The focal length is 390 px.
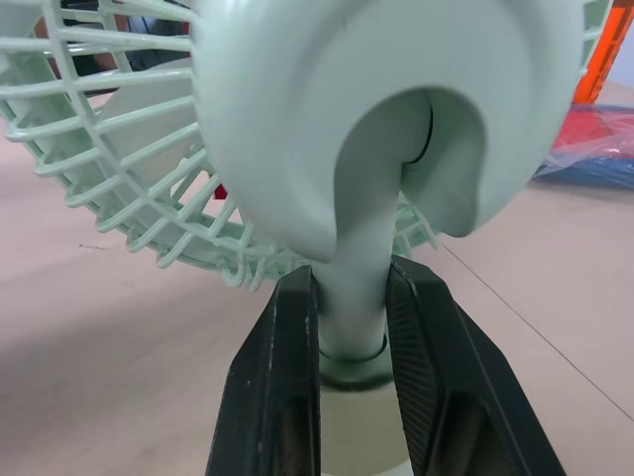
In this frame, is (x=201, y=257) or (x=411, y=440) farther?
(x=201, y=257)

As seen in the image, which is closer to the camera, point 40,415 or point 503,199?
point 503,199

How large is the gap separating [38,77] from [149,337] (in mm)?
169

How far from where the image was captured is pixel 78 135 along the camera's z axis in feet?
0.252

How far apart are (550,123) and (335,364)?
2.70 inches

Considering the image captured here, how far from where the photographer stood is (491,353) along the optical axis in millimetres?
64

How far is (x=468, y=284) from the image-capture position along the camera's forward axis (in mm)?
244

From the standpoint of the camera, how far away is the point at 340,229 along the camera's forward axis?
0.233 feet

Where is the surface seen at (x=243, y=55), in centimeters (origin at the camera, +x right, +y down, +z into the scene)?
(-1.0, -2.5, 5.2)

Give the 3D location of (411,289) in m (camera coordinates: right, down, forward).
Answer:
(0.017, 0.009, 0.072)

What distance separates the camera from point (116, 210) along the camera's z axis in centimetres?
8.3

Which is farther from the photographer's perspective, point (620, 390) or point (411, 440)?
point (620, 390)

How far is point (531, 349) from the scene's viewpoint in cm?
20.5

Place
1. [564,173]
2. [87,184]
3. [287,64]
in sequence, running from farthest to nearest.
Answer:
1. [564,173]
2. [87,184]
3. [287,64]

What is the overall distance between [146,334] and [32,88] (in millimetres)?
173

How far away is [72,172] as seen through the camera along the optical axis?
0.078 m

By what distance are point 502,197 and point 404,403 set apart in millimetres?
41

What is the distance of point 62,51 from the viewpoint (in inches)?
2.62

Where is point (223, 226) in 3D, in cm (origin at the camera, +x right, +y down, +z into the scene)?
(-2.2, -0.3, 9.0)

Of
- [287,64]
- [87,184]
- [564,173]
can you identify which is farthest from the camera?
[564,173]

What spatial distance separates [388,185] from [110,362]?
0.197 metres

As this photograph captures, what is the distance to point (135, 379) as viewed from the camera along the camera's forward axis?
19.5 centimetres
